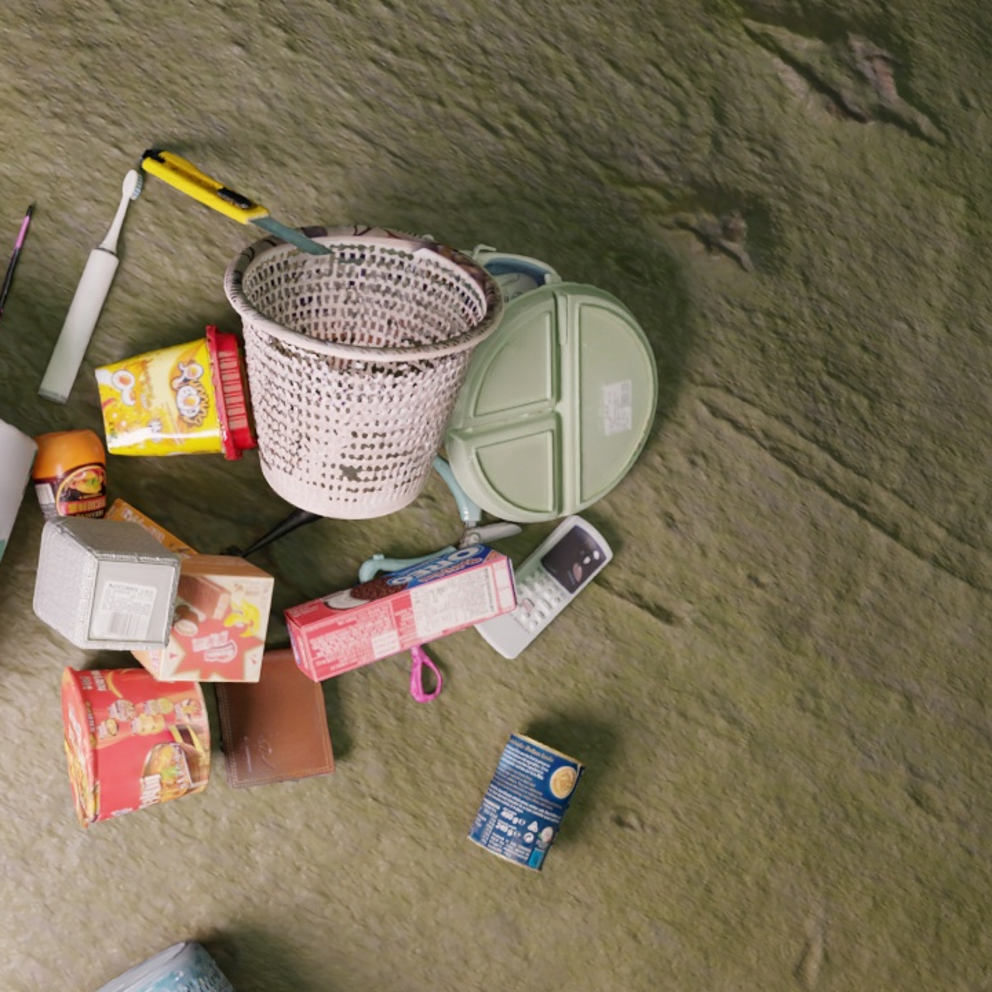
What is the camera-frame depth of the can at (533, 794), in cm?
117.6
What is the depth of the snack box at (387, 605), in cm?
114.1
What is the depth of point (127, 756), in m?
1.04
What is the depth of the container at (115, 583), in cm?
102.3
